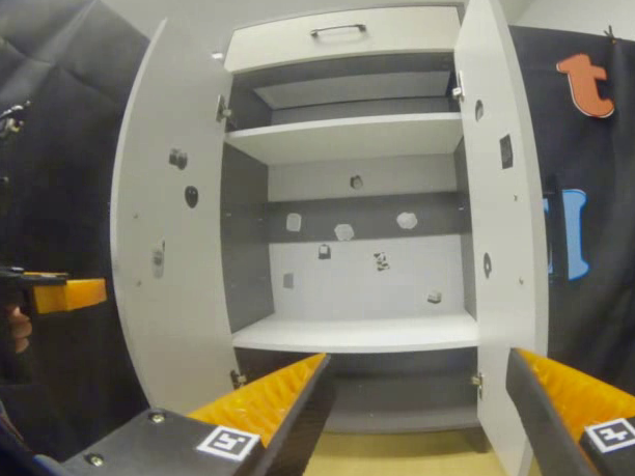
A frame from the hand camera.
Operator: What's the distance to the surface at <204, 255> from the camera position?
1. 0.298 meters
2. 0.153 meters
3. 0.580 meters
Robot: 3
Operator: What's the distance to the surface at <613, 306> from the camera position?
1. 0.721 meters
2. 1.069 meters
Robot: 1
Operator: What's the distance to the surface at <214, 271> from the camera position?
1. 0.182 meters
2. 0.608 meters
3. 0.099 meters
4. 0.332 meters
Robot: 2
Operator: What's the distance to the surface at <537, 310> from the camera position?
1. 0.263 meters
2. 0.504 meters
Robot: 1
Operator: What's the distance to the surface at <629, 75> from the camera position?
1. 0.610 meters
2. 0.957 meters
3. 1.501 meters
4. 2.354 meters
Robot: 1
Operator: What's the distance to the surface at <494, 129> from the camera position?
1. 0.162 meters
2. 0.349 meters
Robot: 2
